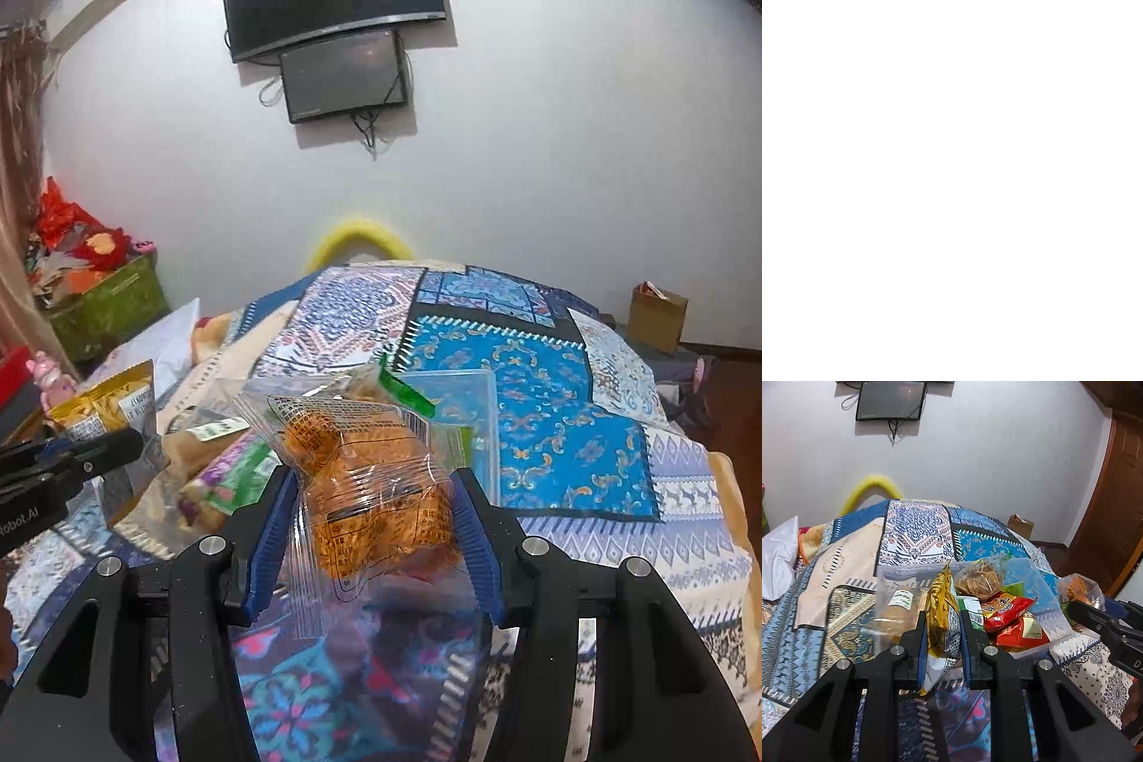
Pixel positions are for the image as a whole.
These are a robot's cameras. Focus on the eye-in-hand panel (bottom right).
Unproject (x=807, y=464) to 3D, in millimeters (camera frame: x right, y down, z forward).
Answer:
(-966, -728, 749)

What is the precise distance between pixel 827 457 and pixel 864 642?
1224mm

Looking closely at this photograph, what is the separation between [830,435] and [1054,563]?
2270 millimetres

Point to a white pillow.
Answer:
(769, 563)

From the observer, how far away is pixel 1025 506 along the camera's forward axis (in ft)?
4.865

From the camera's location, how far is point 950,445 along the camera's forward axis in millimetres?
993

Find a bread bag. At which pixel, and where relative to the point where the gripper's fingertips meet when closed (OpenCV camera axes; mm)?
[898,613], offset (-51, 10, 49)

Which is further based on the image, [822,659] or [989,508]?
[989,508]

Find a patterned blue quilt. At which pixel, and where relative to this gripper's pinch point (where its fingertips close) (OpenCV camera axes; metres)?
[915,533], offset (-0.078, -0.121, 0.272)

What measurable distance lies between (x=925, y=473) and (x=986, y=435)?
1.719 ft

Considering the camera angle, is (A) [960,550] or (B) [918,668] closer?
(B) [918,668]

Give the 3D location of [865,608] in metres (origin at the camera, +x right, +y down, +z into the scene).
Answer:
(-0.146, 0.062, 0.273)

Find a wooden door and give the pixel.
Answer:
[1132,498]

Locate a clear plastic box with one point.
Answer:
[1056,630]

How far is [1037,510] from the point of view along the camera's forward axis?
1537mm

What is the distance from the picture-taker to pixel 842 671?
2.26 inches

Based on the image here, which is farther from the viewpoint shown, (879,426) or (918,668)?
(879,426)

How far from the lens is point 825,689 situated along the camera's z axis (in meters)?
0.047

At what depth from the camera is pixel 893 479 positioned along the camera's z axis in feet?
3.481

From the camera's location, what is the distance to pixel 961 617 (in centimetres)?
10.7

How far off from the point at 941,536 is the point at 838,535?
12.73 inches

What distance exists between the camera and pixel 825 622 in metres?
0.228
